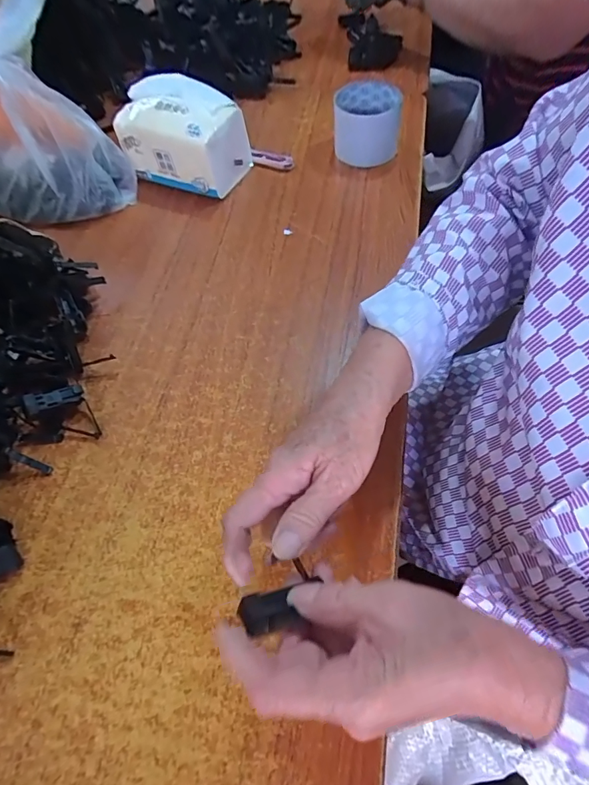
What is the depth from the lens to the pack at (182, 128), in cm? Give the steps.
Opposite edges: (116, 136), (248, 136)
Physical size across the view ≈ 16.5 cm
Size in pixels = 248 - 116 = 132 px
Focal length ≈ 420 px
Depth = focal length · physical size / size in pixels = 420 · 16.5 / 132 = 52.5 cm
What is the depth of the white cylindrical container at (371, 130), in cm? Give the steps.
Opposite edges: (367, 79), (367, 169)
Physical size across the view ≈ 11.6 cm
Size in pixels = 169 - 79 = 90 px
Depth = focal length · physical size / size in pixels = 420 · 11.6 / 90 = 54.1 cm
